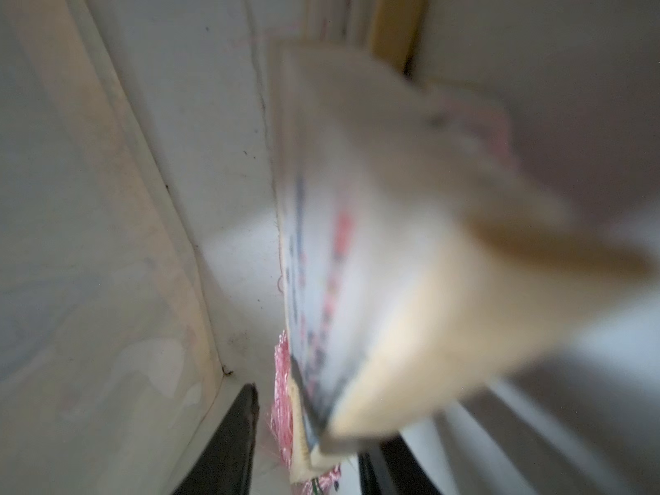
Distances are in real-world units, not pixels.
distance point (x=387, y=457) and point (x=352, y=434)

~2.6 centimetres

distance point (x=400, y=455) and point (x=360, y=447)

~2.4 centimetres

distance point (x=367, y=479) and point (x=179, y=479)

~28.8 centimetres

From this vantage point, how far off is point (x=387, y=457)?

~6.6 centimetres

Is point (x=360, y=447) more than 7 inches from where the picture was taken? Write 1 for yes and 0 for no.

0

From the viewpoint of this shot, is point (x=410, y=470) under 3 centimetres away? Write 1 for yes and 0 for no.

0

